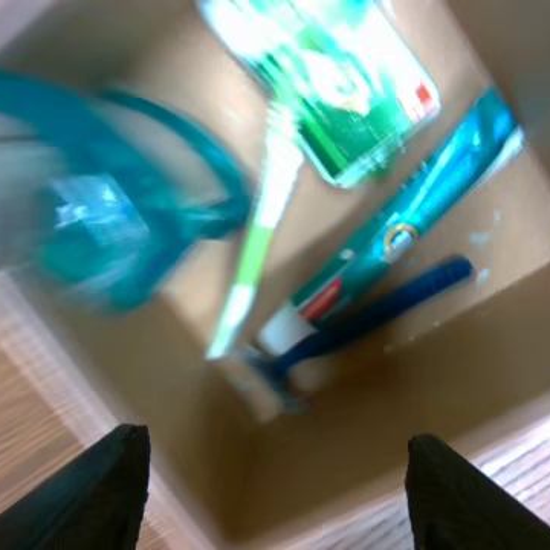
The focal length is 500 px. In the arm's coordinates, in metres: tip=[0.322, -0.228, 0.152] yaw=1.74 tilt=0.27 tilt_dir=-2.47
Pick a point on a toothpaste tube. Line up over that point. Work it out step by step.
Toothpaste tube: pixel (482, 144)
Going straight down, the gripper lands at: (314, 280)
Gap right in the picture ≈ 0.071 m
Gap up in the picture ≈ 0.064 m
Picture right, in the arm's axes = (cos(yaw), sin(yaw)) = (cos(1.74), sin(1.74)) = (-0.168, 0.986)
Picture up, in the arm's axes = (-sin(yaw), cos(yaw)) = (-0.986, -0.168)
Move = gap right × picture right + gap up × picture up = 0.071 × (-0.168, 0.986) + 0.064 × (-0.986, -0.168) = (-0.075, 0.059) m
Goal = tip + move = (0.322, -0.228) + (-0.075, 0.059) = (0.247, -0.169) m
Length of the move = √((-0.075)² + 0.059²) = 0.095 m
Lined up before moving (within 0.02 m)? 0.095 ≥ 0.02, so no
